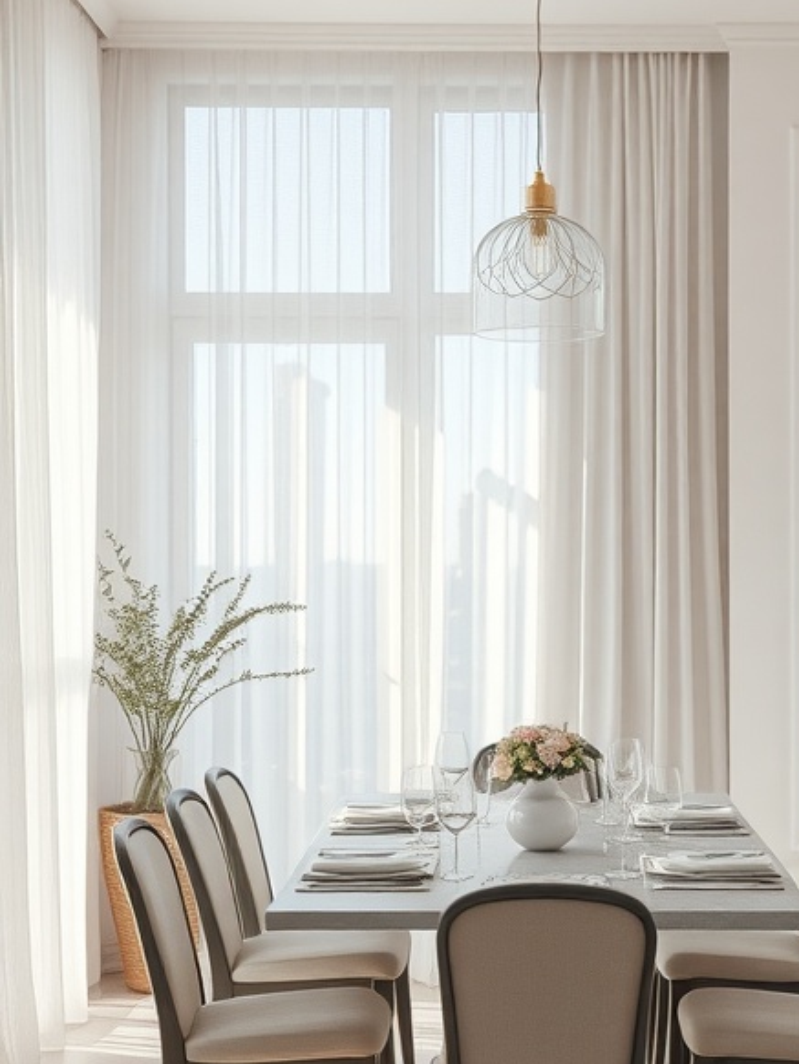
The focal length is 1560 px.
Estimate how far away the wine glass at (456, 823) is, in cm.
342.6
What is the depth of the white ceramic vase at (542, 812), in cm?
352.3
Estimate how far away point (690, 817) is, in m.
3.785
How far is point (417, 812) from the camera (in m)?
3.527
